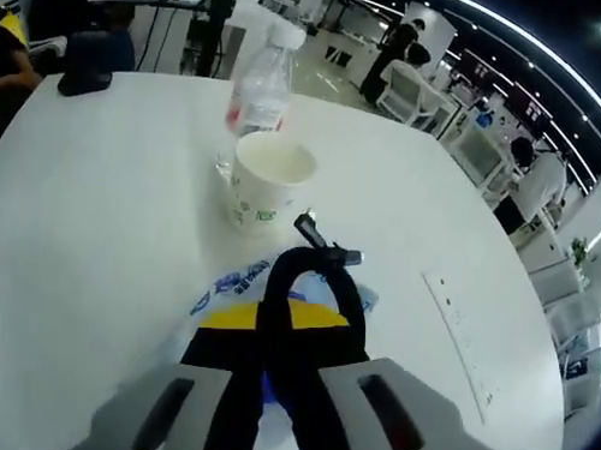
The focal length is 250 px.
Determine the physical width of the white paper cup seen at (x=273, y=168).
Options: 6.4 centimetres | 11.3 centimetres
6.4 centimetres
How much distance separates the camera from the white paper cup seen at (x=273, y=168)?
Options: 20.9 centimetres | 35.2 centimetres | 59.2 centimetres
20.9 centimetres
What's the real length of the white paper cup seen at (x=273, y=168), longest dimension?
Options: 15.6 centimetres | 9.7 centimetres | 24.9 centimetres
9.7 centimetres
